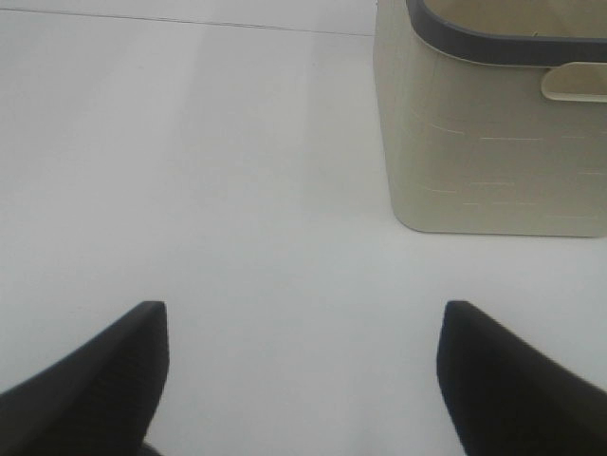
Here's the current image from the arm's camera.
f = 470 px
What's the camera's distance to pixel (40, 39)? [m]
Approximately 0.658 meters
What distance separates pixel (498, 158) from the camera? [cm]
Approximately 37.0 centimeters
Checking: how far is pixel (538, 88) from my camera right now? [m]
Approximately 0.315 meters
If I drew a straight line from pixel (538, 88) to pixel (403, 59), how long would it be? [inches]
Approximately 4.4 inches
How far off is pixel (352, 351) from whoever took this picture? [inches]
Approximately 14.9 inches
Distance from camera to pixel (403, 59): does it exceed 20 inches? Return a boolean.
False
